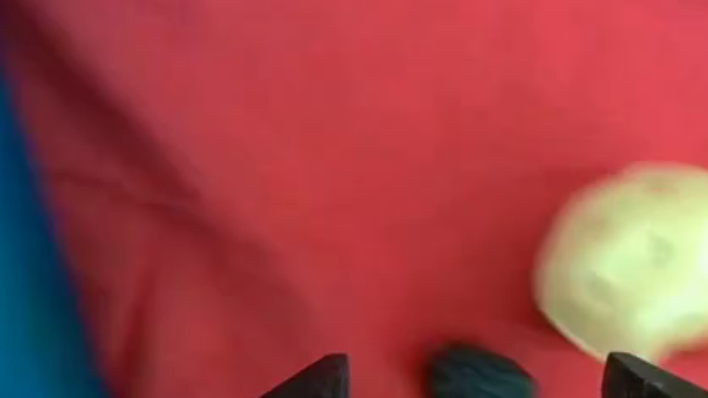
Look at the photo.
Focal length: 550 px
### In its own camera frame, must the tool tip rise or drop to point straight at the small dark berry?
Down

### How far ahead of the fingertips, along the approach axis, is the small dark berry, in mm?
25 mm

